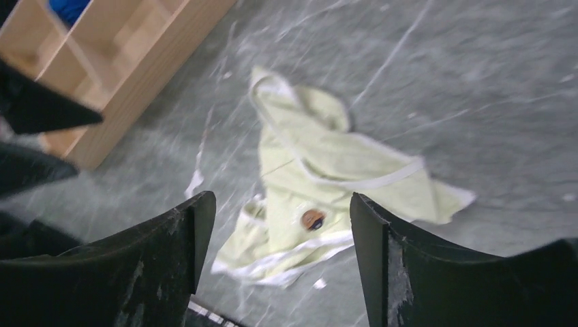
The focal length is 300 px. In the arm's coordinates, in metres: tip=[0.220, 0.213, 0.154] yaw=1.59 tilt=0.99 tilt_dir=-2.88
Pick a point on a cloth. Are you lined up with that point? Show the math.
Cloth: at (324, 163)
Going straight down, the gripper lands at: (338, 193)
Offset right in the picture ≈ -0.014 m
Offset up in the picture ≈ 0.028 m
Picture right, in the arm's axes = (cos(yaw), sin(yaw)) = (cos(1.59), sin(1.59)) = (-0.019, 1.000)
Picture up, in the arm's axes = (-sin(yaw), cos(yaw)) = (-1.000, -0.019)
Move = offset right × picture right + offset up × picture up = -0.014 × (-0.019, 1.000) + 0.028 × (-1.000, -0.019) = (-0.028, -0.015) m
Target = tip + move = (0.220, 0.213) + (-0.028, -0.015) = (0.192, 0.198) m
Distance to move = √((-0.028)² + (-0.015)²) = 0.032 m
Lined up (within 0.02 m)? 0.032 ≥ 0.02, so no
